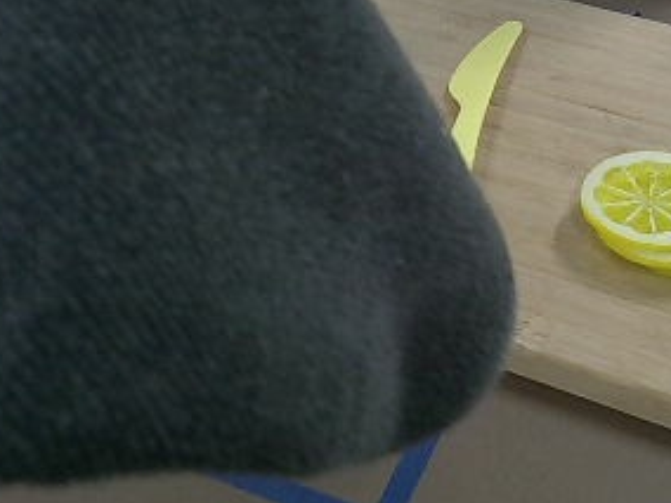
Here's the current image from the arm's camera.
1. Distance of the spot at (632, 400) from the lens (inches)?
approx. 16 inches
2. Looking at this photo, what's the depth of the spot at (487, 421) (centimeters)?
approx. 41 centimeters
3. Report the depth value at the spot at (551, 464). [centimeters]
approx. 39 centimeters
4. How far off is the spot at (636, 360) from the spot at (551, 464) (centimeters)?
approx. 5 centimeters
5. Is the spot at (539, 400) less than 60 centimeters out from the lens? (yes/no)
yes
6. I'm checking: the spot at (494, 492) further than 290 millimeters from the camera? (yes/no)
yes
